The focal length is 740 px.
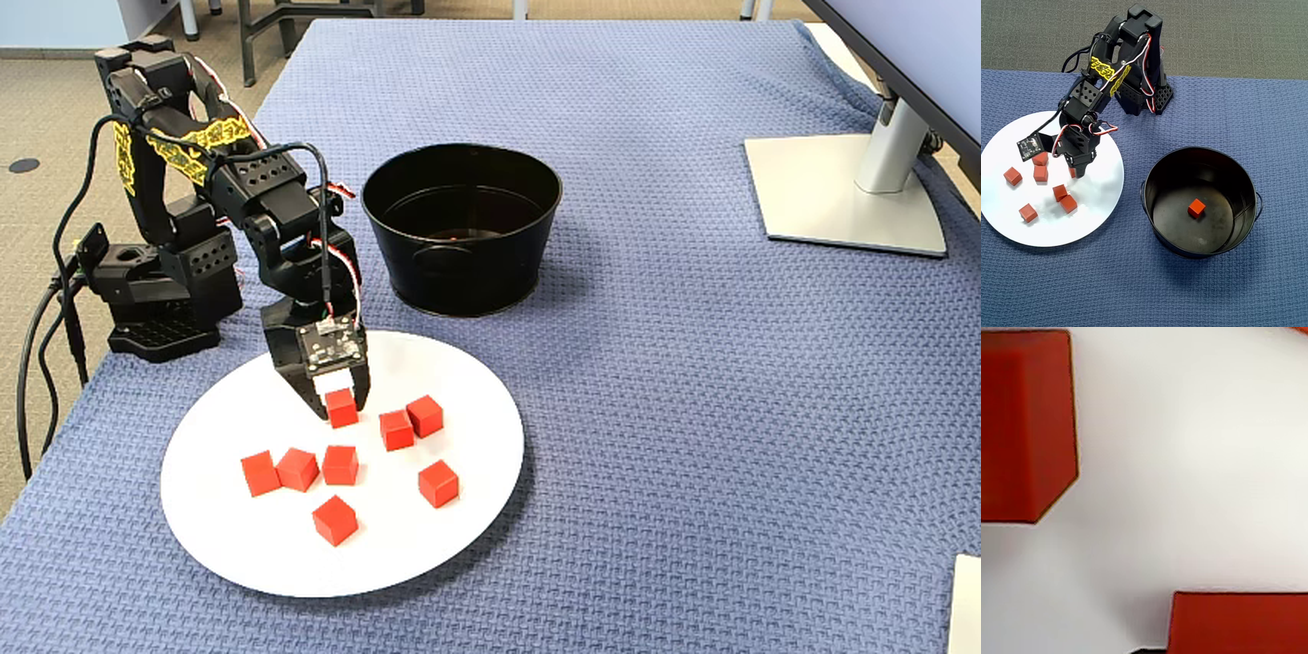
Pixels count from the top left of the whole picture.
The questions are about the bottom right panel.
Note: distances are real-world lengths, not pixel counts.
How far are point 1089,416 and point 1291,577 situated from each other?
1.47 inches

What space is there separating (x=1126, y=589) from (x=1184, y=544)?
11mm

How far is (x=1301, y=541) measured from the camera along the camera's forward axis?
0.340ft

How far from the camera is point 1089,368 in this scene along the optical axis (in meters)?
0.100

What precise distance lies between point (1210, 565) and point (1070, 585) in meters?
0.021

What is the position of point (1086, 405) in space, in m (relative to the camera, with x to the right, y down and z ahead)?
(-0.008, -0.012, 0.102)

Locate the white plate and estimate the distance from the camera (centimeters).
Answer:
[1182,455], 10.3 centimeters

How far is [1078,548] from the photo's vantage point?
0.352 feet

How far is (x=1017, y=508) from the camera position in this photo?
8.0 cm

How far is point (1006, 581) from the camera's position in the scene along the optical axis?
10.9 centimetres

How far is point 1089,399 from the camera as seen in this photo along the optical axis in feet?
0.332

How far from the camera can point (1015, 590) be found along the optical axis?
0.110 metres

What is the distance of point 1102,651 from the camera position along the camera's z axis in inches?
4.38

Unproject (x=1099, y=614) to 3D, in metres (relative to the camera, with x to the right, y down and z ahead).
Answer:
(-0.007, 0.019, 0.109)
